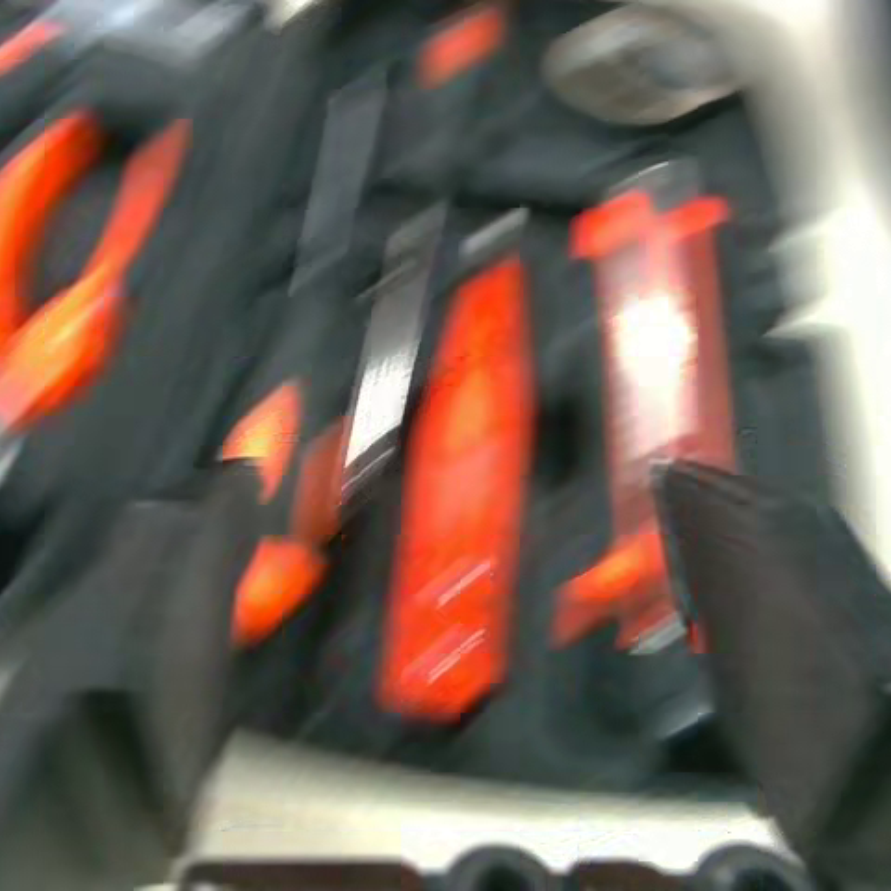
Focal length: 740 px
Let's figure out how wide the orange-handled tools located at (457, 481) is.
2.5 cm
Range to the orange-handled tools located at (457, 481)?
15.2 cm
